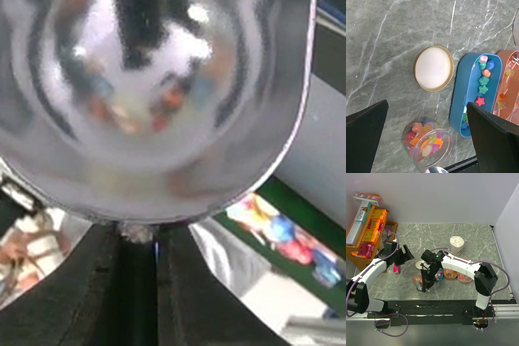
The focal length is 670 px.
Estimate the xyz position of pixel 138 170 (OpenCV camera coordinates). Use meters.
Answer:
(-0.006, 0.000, 0.113)

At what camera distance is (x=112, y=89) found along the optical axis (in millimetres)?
106

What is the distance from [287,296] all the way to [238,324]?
3.100 feet

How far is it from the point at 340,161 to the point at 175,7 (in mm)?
326

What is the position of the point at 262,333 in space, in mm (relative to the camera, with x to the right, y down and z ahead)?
(11, 20, 83)

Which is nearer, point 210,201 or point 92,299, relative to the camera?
point 92,299

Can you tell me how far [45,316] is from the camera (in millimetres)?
88

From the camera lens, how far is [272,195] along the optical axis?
50.8 centimetres

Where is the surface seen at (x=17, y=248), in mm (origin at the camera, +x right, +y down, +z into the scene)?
(-188, 91, 811)

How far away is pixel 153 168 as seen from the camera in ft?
0.370

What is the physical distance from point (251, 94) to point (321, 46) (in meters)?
0.210

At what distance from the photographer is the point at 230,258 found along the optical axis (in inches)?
41.08

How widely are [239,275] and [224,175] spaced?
37.88 inches

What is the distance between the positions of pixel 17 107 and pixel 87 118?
0.012m

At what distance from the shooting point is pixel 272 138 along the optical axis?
0.376ft

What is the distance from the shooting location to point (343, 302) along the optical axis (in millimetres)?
659

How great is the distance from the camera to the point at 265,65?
0.107 m

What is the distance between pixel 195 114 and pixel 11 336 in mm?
46

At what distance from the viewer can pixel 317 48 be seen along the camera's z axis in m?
0.308
